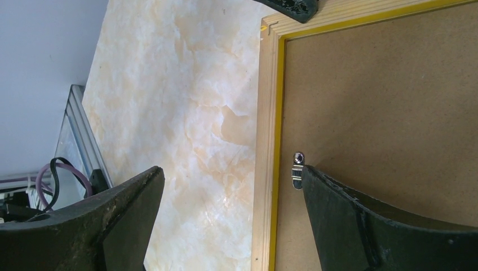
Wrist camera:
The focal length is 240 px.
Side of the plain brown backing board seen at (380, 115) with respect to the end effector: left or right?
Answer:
Right.
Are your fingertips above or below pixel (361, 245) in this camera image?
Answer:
In the camera image, the fingertips are above pixel (361, 245).
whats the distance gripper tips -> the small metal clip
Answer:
That's about 4.4 centimetres.
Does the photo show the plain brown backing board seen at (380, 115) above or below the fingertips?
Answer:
The plain brown backing board seen at (380, 115) appears above the fingertips in the photo.
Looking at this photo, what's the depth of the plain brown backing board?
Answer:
Close to 12.8 centimetres.
